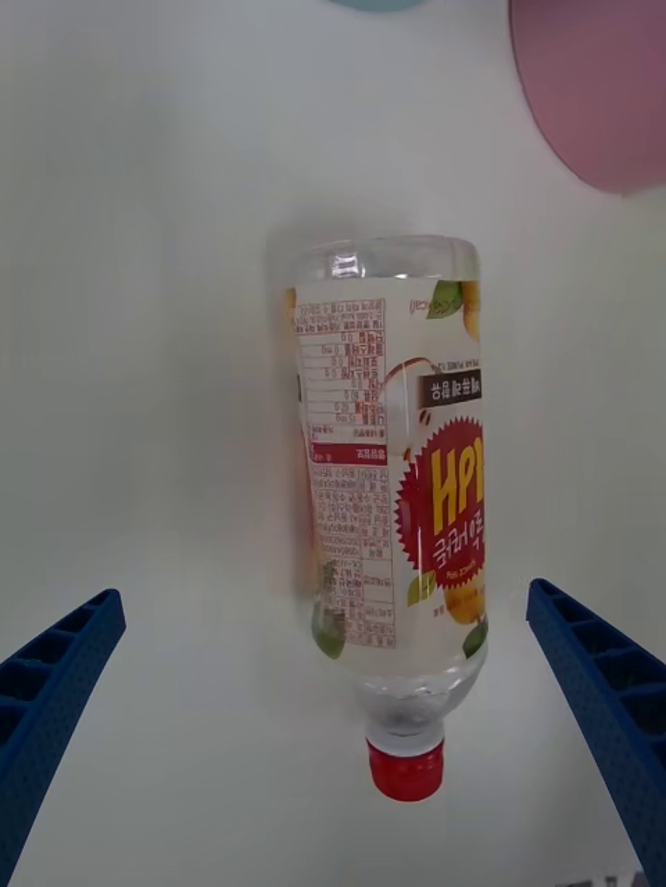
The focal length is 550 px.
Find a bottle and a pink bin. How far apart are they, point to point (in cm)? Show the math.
Bottle: at (394, 513), depth ≈ 17.4 cm
Pink bin: at (598, 82), depth ≈ 22.4 cm
Gap in the image plane ≈ 19.5 cm
Depth gap = 22.4 - 17.4 = 5.0 cm
Total distance = sqrt(gap in the image plane^2 + depth gap^2) = sqrt(19.5^2 + 5.0^2) = 20.1 cm
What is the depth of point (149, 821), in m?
0.214
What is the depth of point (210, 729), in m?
0.220
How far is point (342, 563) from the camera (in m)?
0.185
